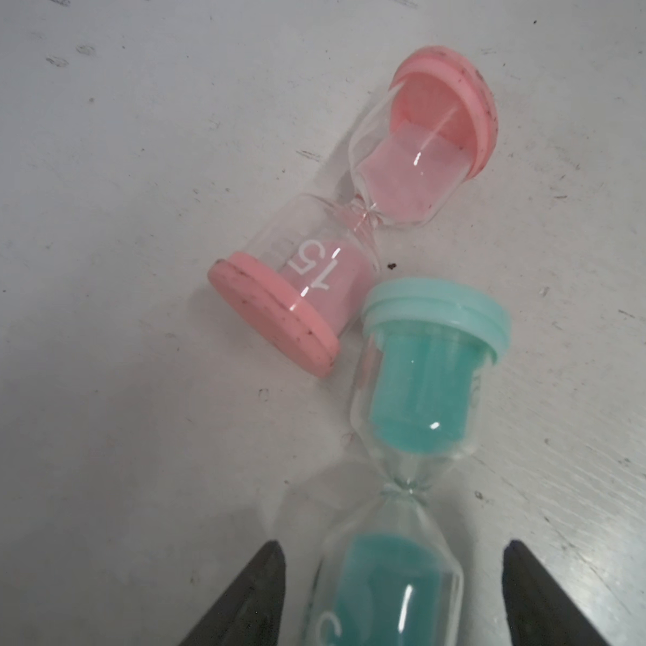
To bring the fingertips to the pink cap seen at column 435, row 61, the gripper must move twenty-two millimetres right, one hundred eleven millimetres up and eighty-five millimetres forward.
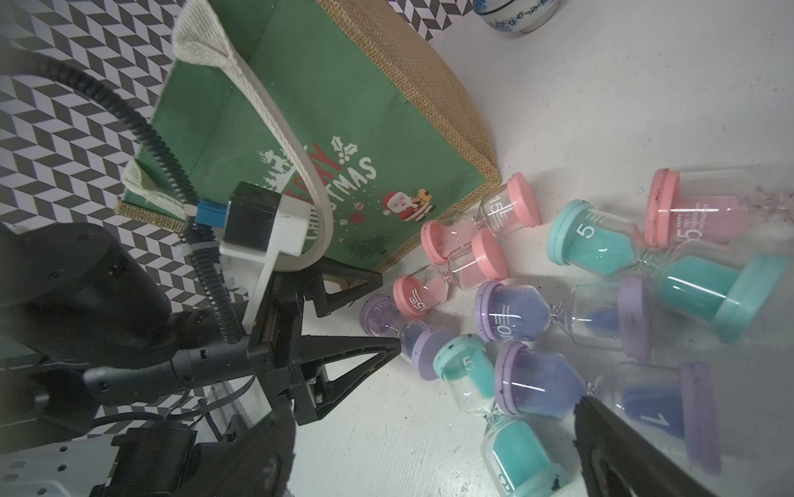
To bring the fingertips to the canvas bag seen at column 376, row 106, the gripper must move thirty-three millimetres left, ninety-two millimetres up and one hundred seventy-eight millimetres forward.
